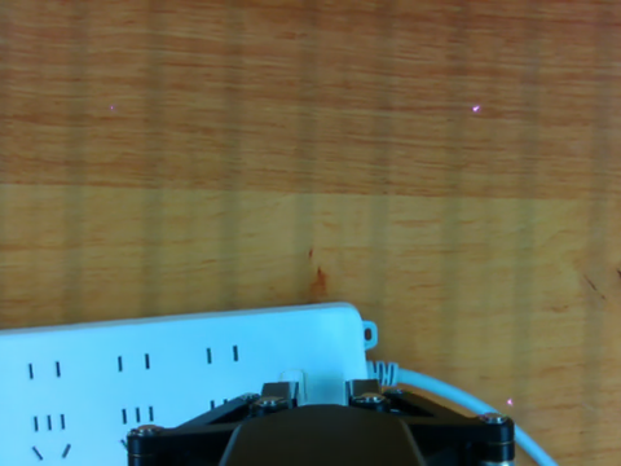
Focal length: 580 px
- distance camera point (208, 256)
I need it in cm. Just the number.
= 30.8
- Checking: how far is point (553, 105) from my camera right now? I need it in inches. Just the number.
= 12.3
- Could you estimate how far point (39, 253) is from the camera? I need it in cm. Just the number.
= 30.6
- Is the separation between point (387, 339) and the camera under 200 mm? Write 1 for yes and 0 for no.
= 0
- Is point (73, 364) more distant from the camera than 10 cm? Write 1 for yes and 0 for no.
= 1
